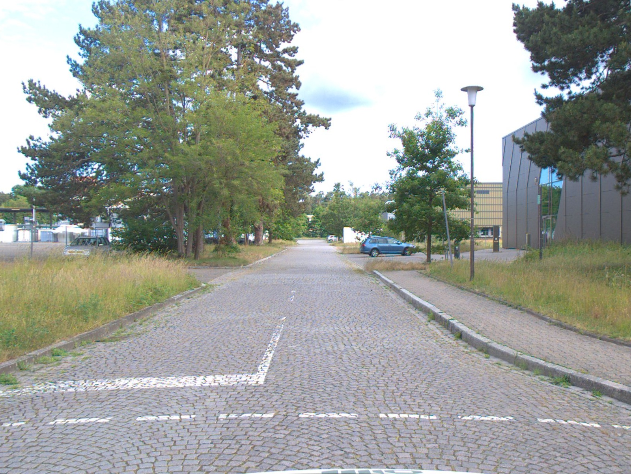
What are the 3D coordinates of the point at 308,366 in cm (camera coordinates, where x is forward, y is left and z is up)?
(770, 9, -149)

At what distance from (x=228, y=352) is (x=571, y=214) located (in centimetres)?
3942

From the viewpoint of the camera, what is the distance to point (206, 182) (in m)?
32.4

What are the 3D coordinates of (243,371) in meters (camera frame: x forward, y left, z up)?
(7.47, 0.83, -1.49)

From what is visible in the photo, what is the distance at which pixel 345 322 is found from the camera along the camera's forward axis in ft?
38.1

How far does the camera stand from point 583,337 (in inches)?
365

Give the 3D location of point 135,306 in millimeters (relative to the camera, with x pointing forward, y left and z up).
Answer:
(13830, 3854, -1418)

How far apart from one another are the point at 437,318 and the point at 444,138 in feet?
58.0

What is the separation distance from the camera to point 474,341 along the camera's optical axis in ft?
32.2

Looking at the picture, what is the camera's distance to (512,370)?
7912mm

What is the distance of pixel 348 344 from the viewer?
925cm

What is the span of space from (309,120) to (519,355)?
3843 centimetres

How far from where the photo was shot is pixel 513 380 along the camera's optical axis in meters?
7.28

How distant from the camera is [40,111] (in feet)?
131

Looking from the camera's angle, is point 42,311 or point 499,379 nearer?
point 499,379

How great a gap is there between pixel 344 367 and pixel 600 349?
3538 millimetres

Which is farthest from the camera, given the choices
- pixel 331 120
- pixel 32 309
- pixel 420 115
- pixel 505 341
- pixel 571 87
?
pixel 331 120

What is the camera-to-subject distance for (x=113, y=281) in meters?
14.1

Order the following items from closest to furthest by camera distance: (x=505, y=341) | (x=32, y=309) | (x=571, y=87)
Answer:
(x=505, y=341) < (x=32, y=309) < (x=571, y=87)

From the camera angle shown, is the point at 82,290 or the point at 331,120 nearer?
the point at 82,290

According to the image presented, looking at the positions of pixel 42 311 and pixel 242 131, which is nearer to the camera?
pixel 42 311

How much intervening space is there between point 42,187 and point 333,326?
3431 centimetres

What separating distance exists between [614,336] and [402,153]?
22.0 meters
